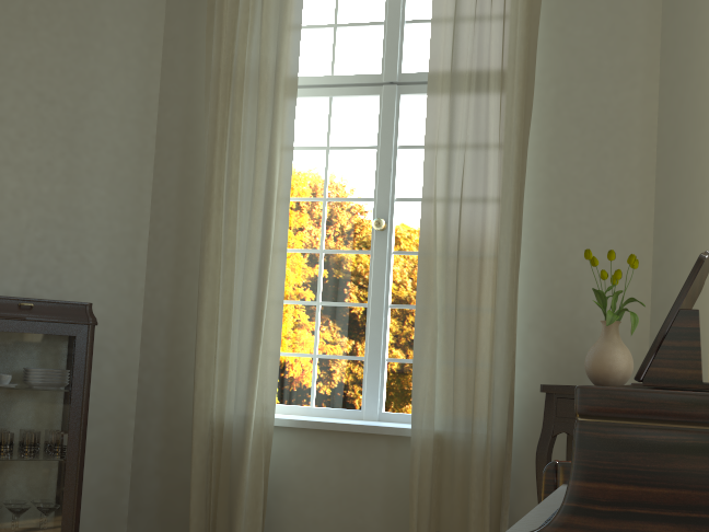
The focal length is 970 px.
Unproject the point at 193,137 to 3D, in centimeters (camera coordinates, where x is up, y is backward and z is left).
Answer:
(70, -538, 88)

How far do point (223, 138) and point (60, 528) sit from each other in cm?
209

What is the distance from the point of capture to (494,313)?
4.53 m

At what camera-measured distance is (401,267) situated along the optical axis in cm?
524

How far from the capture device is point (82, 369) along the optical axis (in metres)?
4.67

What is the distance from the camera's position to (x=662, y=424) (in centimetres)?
139

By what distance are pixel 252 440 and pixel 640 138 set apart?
7.84 feet

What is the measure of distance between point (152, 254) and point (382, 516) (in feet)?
6.23

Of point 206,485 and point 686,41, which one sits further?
point 206,485

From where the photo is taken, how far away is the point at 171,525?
16.9 feet

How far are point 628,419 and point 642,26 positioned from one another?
12.0 feet

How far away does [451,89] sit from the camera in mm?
4747

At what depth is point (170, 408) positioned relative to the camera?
5239 millimetres

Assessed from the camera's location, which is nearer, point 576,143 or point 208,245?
point 576,143

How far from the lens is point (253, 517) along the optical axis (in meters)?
4.80

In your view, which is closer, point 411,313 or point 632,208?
point 632,208

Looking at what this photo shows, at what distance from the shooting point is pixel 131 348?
17.5 feet

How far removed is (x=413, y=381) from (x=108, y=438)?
68.8 inches

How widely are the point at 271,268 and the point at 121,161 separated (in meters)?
1.11

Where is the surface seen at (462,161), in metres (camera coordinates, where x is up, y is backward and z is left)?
(0.51, -4.70, -0.52)

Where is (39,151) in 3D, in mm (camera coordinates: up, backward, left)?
(597, -5181, 1647)

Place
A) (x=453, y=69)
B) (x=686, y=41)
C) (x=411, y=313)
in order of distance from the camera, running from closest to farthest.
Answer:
(x=686, y=41) < (x=453, y=69) < (x=411, y=313)

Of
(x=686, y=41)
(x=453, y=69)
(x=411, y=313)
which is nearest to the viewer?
(x=686, y=41)
